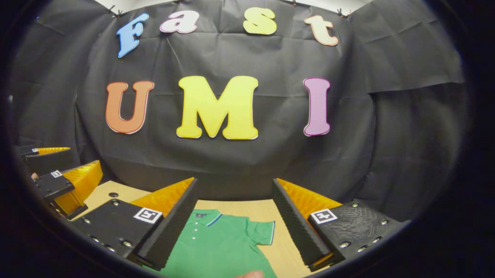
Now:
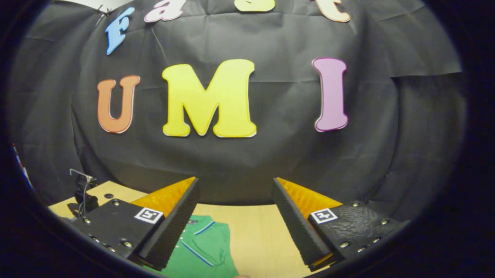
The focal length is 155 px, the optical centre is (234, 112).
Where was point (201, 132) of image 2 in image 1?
[212, 135]
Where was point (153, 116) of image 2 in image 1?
[166, 120]
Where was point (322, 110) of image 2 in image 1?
[309, 119]
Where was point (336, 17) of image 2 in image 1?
[326, 41]
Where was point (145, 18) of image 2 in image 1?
[161, 27]
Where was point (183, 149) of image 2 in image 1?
[194, 148]
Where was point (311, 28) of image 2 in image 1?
[304, 51]
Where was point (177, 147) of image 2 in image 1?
[189, 147]
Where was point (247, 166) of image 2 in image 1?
[249, 164]
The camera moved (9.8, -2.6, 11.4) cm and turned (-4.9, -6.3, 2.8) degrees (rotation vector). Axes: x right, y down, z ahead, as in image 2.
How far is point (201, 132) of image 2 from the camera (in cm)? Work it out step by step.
In image 1: (212, 135)
Lens distortion: small
Corrected for the turn = (212, 135) rotated by (4.9, 6.3, -2.8) degrees = (230, 122)
Parallax in x = 230 - 201 = 29 px
Pixels from centre = 230 - 234 = -4 px
Depth = (focal length * move right - pixels from centre * move ahead) / parallax = (155 * 9.8 - (-4) * 11.4) / 29 = (1519 - (-45.6)) / 29 = 1564.6 / 29 = 54.0 cm
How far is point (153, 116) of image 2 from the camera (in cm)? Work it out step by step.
In image 1: (166, 120)
Lens distortion: too large to triangulate
Estimated depth ~ 56.0 cm
